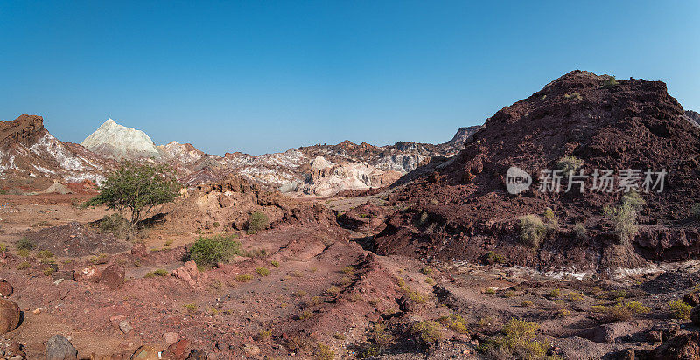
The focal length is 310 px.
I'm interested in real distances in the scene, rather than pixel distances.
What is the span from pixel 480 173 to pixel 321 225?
1425 cm

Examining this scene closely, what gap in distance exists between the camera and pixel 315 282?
1227 centimetres

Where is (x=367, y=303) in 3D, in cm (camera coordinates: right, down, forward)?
(55, 400, 1011)

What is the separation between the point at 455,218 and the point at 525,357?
13.6 metres

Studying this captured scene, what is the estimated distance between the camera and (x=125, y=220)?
61.2 feet

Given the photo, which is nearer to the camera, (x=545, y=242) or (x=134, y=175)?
(x=545, y=242)

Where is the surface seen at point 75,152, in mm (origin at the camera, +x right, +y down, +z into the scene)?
(-51003, -5125, 58188)

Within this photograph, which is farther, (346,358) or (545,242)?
(545,242)

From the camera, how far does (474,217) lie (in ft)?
61.3

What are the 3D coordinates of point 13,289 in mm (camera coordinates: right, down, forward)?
(-7445, 2430, 6926)

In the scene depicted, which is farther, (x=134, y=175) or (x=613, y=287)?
(x=134, y=175)

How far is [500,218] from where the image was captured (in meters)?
18.2

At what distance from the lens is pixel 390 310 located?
1006 centimetres

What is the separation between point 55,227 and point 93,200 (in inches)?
124

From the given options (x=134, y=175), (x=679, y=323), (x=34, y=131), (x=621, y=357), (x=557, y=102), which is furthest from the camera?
(x=34, y=131)

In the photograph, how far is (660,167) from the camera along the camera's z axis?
18.7 metres

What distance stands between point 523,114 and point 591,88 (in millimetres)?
6050

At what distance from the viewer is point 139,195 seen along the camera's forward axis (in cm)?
1911

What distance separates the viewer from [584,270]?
1380cm

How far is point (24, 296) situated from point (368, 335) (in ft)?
25.7

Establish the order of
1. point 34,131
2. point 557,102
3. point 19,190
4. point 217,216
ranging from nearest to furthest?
point 217,216 → point 557,102 → point 19,190 → point 34,131

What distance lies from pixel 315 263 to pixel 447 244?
7.71 metres

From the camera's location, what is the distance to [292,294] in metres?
10.8
